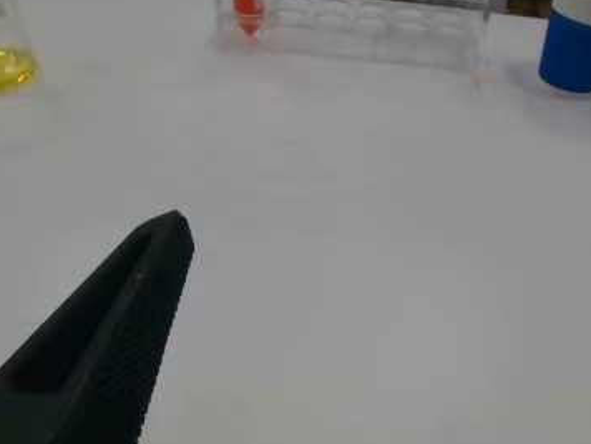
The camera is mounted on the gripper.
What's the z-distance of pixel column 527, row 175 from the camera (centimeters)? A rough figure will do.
Approximately 38 cm

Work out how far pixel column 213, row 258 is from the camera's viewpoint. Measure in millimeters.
Approximately 315 mm

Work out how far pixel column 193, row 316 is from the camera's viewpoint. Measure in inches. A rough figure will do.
Approximately 11 in

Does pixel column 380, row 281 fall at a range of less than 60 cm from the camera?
Yes

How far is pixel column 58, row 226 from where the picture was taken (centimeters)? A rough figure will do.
Approximately 33 cm

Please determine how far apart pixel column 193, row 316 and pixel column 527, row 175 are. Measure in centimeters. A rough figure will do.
Approximately 26 cm

